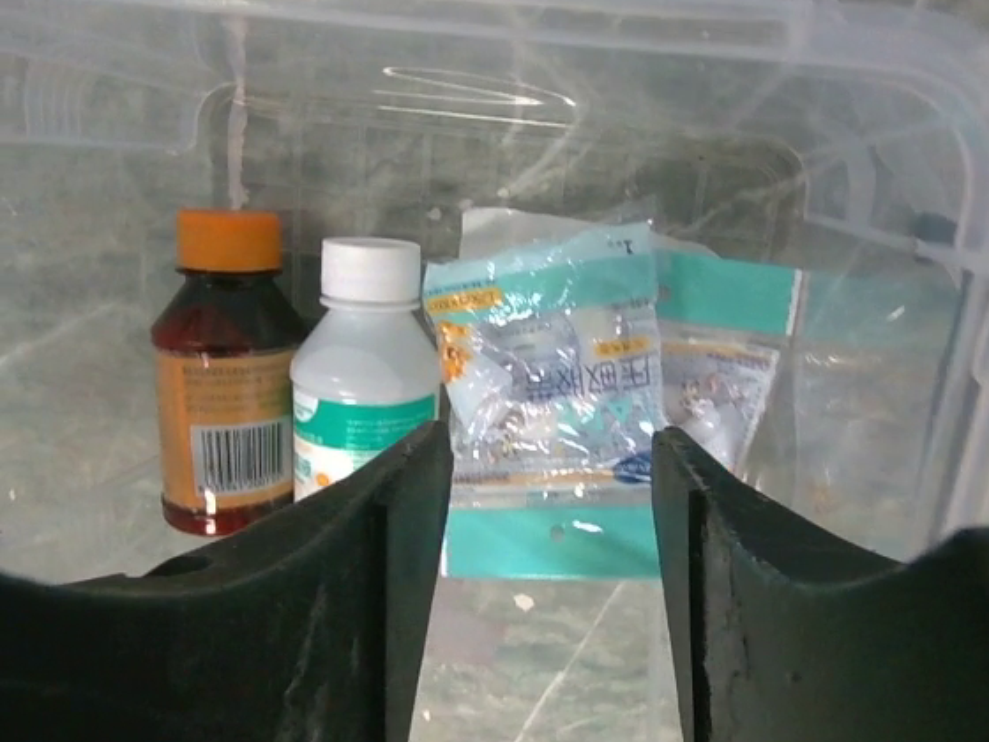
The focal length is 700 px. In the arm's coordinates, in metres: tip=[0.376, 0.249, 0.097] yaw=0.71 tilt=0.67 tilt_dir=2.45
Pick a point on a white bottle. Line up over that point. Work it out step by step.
White bottle: at (366, 366)
Going straight down, the gripper lands at: (592, 371)
Error right in the picture ≈ -0.064 m
Error up in the picture ≈ 0.001 m
Picture right, in the arm's axes = (cos(yaw), sin(yaw)) = (cos(0.71), sin(0.71)) = (0.758, 0.652)
Picture up, in the arm's axes = (-sin(yaw), cos(yaw)) = (-0.652, 0.758)
Move = error right × picture right + error up × picture up = -0.064 × (0.758, 0.652) + 0.001 × (-0.652, 0.758) = (-0.049, -0.041) m
New position = tip + move = (0.376, 0.249) + (-0.049, -0.041) = (0.327, 0.208) m
Length of the move = √((-0.049)² + (-0.041)²) = 0.064 m
Lined up before moving (within 0.02 m)? 0.064 ≥ 0.02, so no
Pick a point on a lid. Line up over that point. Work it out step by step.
Lid: at (221, 242)
Going straight down, the gripper lands at: (592, 371)
Error right in the picture ≈ -0.108 m
Error up in the picture ≈ 0.035 m
Picture right, in the arm's axes = (cos(yaw), sin(yaw)) = (cos(0.71), sin(0.71)) = (0.758, 0.652)
Picture up, in the arm's axes = (-sin(yaw), cos(yaw)) = (-0.652, 0.758)
Move = error right × picture right + error up × picture up = -0.108 × (0.758, 0.652) + 0.035 × (-0.652, 0.758) = (-0.105, -0.044) m
New position = tip + move = (0.376, 0.249) + (-0.105, -0.044) = (0.271, 0.205) m
Length of the move = √((-0.105)² + (-0.044)²) = 0.114 m
Lined up before moving (within 0.02 m)? 0.114 ≥ 0.02, so no
